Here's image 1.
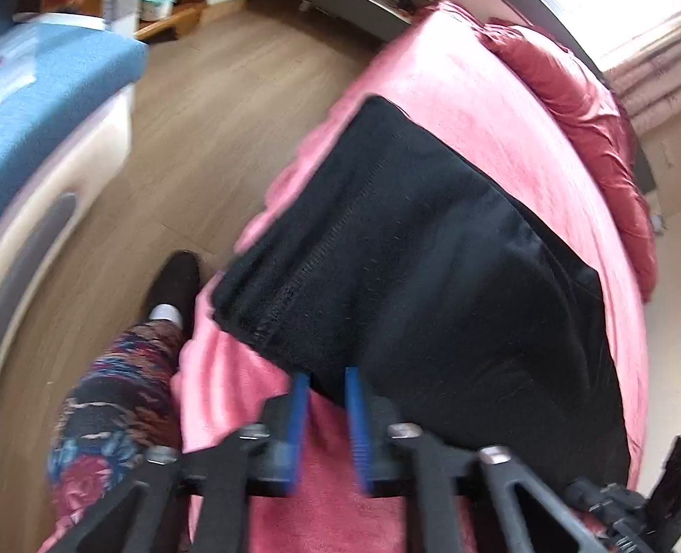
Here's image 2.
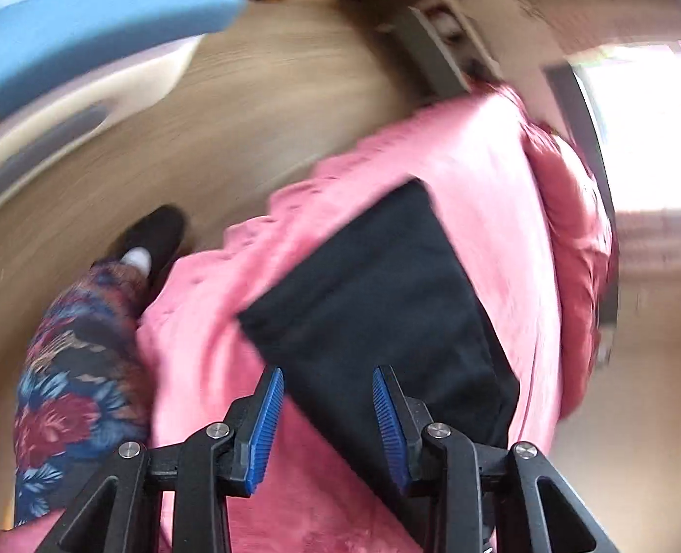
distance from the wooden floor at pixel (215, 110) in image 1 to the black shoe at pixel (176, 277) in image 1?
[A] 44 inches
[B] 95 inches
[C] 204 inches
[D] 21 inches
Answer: [D]
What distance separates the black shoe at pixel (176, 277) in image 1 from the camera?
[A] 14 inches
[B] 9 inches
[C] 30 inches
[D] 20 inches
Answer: [D]
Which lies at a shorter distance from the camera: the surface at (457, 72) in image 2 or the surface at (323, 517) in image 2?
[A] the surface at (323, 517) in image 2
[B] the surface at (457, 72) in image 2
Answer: [A]
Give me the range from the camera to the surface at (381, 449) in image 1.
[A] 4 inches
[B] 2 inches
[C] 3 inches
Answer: [C]
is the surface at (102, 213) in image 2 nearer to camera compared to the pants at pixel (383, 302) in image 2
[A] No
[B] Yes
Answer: [A]
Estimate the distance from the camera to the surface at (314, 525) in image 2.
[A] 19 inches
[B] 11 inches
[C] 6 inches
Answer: [C]
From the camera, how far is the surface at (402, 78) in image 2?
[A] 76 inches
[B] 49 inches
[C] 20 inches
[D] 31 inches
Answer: [B]
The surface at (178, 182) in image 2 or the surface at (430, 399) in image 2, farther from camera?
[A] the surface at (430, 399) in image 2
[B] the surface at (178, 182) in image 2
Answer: [B]
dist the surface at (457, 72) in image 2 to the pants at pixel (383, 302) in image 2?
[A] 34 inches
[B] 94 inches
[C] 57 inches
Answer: [C]
